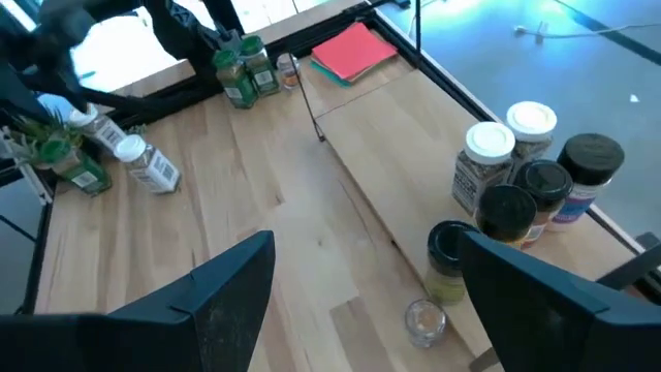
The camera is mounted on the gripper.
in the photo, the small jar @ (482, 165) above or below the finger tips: above
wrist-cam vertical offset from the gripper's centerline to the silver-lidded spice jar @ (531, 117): 5 mm up
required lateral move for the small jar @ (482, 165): right
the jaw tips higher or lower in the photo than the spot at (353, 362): higher
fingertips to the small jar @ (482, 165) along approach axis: 217 mm
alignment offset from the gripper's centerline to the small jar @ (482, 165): 132 mm right, then 40 mm down
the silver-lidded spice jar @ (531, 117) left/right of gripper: right
